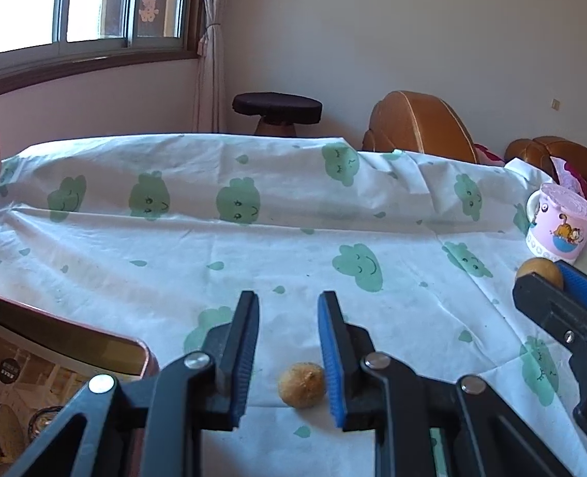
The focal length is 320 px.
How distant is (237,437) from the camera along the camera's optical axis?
13.7 centimetres

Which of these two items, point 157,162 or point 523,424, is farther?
point 157,162

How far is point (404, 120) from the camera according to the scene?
129.4 cm

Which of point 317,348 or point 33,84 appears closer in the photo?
point 317,348

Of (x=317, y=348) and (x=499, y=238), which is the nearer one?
(x=317, y=348)

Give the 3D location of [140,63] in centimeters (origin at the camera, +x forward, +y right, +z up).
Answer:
(136.1, -81.8, 92.5)

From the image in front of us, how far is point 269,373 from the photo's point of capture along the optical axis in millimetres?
173

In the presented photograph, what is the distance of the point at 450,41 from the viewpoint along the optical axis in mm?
1808

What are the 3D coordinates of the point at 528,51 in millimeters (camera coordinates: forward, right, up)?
(1663, 1898, 1452)

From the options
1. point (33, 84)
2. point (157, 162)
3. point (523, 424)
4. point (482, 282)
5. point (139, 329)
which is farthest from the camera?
point (33, 84)

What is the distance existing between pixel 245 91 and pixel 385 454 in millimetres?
2534

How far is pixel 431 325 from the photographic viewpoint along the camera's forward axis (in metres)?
0.22

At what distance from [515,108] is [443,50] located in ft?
2.54

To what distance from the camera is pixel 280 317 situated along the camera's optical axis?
0.693 feet

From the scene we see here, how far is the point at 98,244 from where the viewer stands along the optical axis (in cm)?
23.8

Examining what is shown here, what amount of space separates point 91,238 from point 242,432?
0.692 ft

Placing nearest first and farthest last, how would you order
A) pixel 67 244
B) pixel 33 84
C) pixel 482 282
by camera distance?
1. pixel 67 244
2. pixel 482 282
3. pixel 33 84

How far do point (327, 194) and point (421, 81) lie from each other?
223.6 cm

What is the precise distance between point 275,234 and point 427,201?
18.2 cm

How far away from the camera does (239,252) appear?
0.875 feet

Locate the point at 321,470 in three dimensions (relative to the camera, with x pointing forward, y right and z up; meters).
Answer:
(0.126, 0.014, -0.116)

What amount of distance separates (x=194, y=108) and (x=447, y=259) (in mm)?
2198

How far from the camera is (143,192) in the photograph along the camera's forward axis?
291mm
